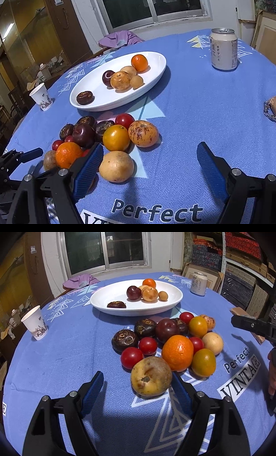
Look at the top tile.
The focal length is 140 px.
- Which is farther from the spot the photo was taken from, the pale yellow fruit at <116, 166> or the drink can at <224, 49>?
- the drink can
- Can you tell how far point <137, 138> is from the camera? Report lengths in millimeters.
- 168 mm
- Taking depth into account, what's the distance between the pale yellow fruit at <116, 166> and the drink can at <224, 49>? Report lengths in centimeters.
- 28.3 cm
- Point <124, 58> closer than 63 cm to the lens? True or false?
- true
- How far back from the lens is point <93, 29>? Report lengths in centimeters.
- 129.3 cm
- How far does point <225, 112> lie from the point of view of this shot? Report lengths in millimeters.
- 178 mm
